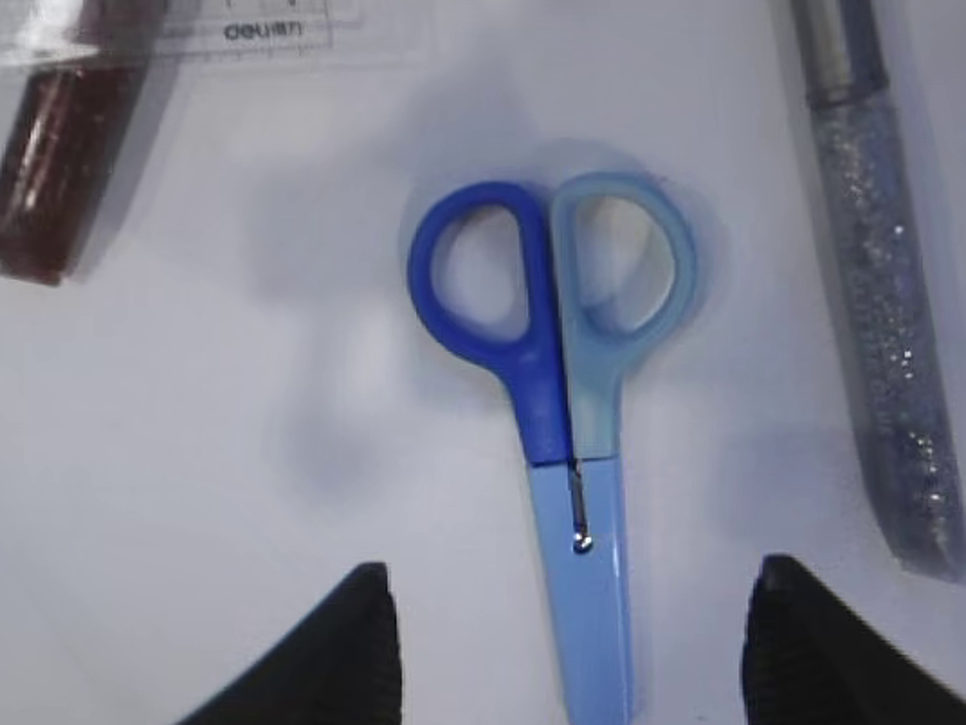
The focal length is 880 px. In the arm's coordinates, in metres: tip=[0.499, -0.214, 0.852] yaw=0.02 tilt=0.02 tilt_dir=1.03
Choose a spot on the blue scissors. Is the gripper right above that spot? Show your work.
Blue scissors: at (565, 433)
Where the gripper would land: (559, 418)
Gap right in the picture ≈ 0.001 m
Gap up in the picture ≈ -0.003 m
Picture right, in the arm's axes = (cos(yaw), sin(yaw)) = (cos(0.02), sin(0.02)) = (1.000, 0.020)
Picture up, in the arm's axes = (-sin(yaw), cos(yaw)) = (-0.020, 1.000)
Move = gap right · picture right + gap up · picture up = 0.001 · (1.000, 0.020) + (-0.003) · (-0.020, 1.000) = (0.001, -0.003) m
Goal = tip + move = (0.499, -0.214) + (0.001, -0.003) = (0.500, -0.217) m
Distance to move = √(0.001² + (-0.003)²) = 0.003 m
Lined up (within 0.02 m)? 0.003 < 0.02, so yes
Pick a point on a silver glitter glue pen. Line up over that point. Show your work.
Silver glitter glue pen: at (883, 289)
Where the gripper would land: (559, 418)
Gap right in the picture ≈ 0.059 m
Gap up in the picture ≈ 0.026 m
Picture right, in the arm's axes = (cos(yaw), sin(yaw)) = (cos(0.02), sin(0.02)) = (1.000, 0.020)
Picture up, in the arm's axes = (-sin(yaw), cos(yaw)) = (-0.020, 1.000)
Move = gap right · picture right + gap up · picture up = 0.059 · (1.000, 0.020) + 0.026 · (-0.020, 1.000) = (0.058, 0.027) m
Goal = tip + move = (0.499, -0.214) + (0.058, 0.027) = (0.557, -0.187) m
Distance to move = √(0.058² + 0.027²) = 0.064 m
Lined up to begin with (within 0.02 m)? 0.064 ≥ 0.02, so no
